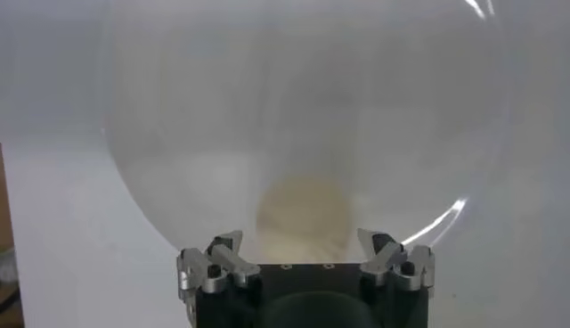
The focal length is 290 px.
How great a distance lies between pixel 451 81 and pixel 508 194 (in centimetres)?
12.2

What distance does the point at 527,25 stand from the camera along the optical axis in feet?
0.81

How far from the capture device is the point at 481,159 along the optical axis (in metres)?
0.25

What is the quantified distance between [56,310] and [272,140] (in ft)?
0.81

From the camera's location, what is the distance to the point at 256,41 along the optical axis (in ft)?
0.76

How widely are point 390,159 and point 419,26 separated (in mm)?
110

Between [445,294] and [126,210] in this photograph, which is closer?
[126,210]

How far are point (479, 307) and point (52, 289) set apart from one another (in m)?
0.40

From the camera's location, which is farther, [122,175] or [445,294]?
[445,294]

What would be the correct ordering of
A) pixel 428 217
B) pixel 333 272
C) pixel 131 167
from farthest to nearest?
pixel 428 217
pixel 131 167
pixel 333 272

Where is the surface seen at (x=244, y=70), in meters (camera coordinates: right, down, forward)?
(-0.034, -0.079, 0.235)

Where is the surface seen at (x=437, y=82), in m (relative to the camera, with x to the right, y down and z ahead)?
(0.125, -0.072, 0.243)

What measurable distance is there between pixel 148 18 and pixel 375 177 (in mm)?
220

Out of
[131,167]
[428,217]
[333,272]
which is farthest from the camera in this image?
[428,217]

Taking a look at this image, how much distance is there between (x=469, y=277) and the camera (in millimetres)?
285

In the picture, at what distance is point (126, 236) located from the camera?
0.834ft

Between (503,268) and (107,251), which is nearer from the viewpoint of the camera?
(107,251)

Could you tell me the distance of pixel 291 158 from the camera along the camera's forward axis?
0.819ft

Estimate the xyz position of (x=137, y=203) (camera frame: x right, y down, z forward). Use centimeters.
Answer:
(-12.3, 2.8, 24.0)

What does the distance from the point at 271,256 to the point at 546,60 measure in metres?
0.30

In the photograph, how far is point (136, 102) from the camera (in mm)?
225

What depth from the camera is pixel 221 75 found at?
0.23m

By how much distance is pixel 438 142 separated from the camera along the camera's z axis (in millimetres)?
251
